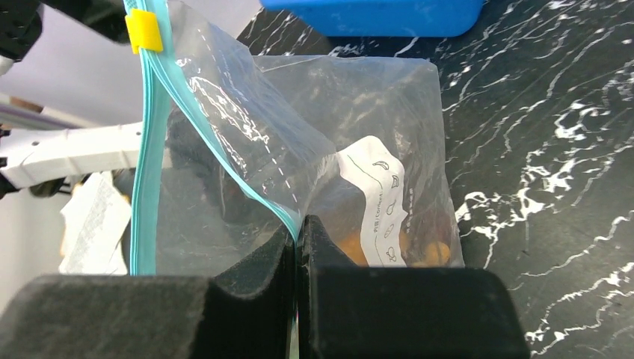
What is the direct line distance between the point at (x=589, y=50) and the point at (x=88, y=253)?
[a] 40.8 inches [b] 18.8 inches [c] 12.8 inches [d] 27.7 inches
[a] 40.8 inches
is the point at (x=88, y=253) nearer to camera compared to the point at (x=553, y=99)
[a] No [b] Yes
[a] No
Camera-to-point at (x=117, y=80) range?
[a] 27.2 inches [b] 46.9 inches
[a] 27.2 inches
